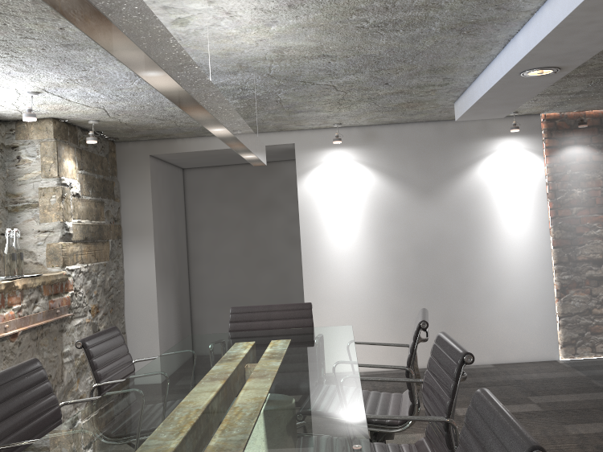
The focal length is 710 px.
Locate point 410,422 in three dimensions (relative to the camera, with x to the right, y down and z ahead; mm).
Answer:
(448, 807, 2951)

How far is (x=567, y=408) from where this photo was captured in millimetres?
4598

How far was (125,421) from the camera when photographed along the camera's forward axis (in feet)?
7.09

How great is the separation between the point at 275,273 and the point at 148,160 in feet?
6.58

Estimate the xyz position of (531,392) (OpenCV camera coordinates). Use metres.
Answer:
(1.64, 1.19, 5.09)

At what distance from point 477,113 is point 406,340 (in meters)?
2.17

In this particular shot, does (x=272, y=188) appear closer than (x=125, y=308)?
No

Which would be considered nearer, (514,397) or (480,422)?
(480,422)

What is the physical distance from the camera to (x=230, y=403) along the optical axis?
2293mm

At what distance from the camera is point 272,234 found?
766cm

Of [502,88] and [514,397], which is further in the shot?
[514,397]

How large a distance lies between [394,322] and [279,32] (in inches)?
141

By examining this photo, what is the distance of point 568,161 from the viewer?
18.1 ft

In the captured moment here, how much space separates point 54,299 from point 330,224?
2450mm

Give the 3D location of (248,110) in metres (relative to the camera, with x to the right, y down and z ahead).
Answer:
(-0.38, -0.84, 5.18)

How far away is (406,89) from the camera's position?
4.72 metres

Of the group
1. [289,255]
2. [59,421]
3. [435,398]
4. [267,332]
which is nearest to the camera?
[435,398]

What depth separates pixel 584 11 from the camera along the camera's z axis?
268cm

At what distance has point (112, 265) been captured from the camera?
6077 millimetres

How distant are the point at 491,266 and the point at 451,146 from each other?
1104mm

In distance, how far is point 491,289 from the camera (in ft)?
20.3

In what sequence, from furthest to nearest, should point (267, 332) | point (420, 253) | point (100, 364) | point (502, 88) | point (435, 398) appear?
point (420, 253)
point (502, 88)
point (267, 332)
point (100, 364)
point (435, 398)

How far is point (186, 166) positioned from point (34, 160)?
2637 mm
